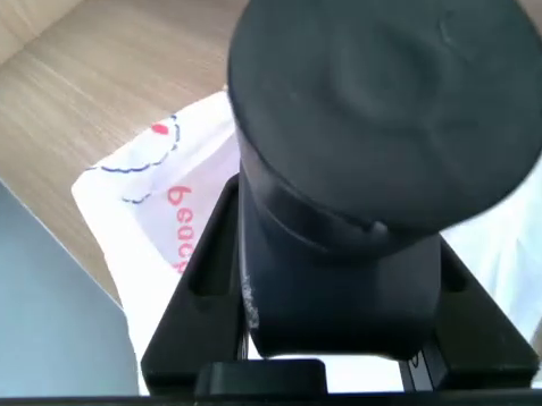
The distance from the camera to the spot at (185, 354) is 69 millimeters.
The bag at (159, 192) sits 249 millimeters from the camera.
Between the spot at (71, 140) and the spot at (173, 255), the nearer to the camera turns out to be the spot at (173, 255).
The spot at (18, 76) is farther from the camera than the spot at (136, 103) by 76 millimeters.
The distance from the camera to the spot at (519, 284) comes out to 214 millimeters.
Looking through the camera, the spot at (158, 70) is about 433 millimeters away.
